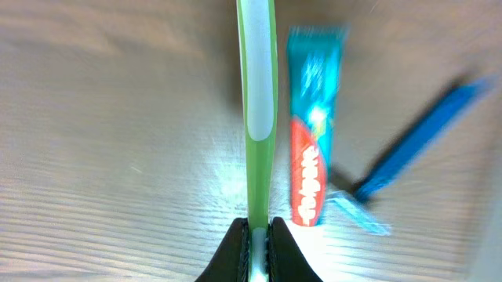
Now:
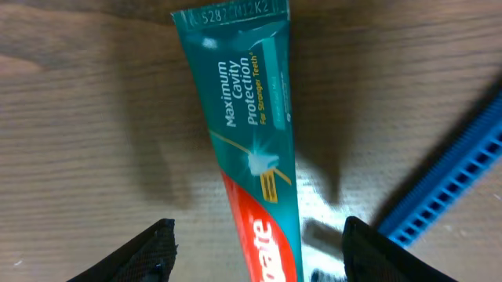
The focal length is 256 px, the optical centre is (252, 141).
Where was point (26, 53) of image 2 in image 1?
[197, 45]
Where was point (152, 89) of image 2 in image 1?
hidden
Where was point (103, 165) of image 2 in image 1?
[216, 112]
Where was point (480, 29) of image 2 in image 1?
[423, 70]
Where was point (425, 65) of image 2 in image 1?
[397, 84]
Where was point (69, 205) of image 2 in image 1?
[185, 135]
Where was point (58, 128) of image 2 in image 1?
[198, 86]
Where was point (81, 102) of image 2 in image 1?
[217, 74]
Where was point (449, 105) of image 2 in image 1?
[408, 106]
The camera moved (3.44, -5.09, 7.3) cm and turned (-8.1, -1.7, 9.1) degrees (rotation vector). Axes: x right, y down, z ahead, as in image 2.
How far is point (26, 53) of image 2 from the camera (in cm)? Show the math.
Match in image 1: (197, 45)
Lens distortion: small
Corrected for the turn = (197, 45) rotated by (8.1, 1.7, -9.1) degrees = (183, 12)
Parallax in x = 183 - 26 = 157 px
Pixels from centre = 183 - 252 = -69 px
Depth = (focal length · move right - pixels from centre · move ahead) / parallax = (256 · 3.44 - (-69) · 7.3) / 157 = (880.64 - (-503.7)) / 157 = 1384.34 / 157 = 8.8 cm
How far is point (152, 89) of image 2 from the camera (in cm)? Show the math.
Match in image 1: hidden, so can't triangulate
Estimated depth ≈ 9.0 cm
